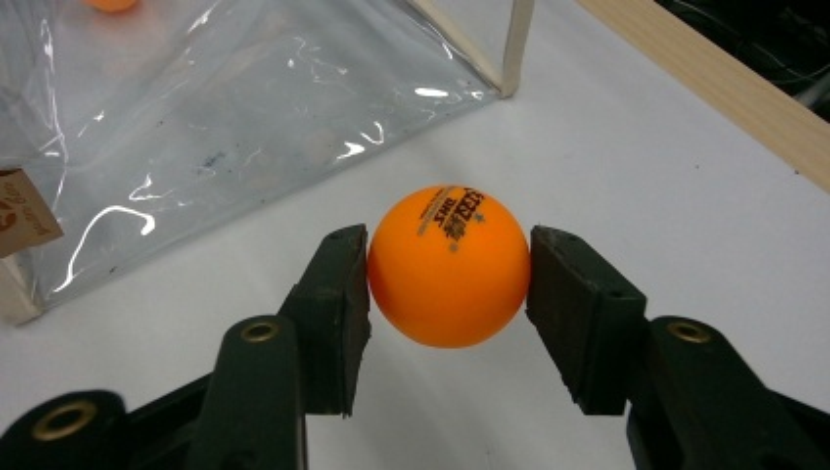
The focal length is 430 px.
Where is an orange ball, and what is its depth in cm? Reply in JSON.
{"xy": [447, 269], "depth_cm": 7.9}
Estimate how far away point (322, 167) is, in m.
0.204
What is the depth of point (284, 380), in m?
0.057
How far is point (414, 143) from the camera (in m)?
0.217
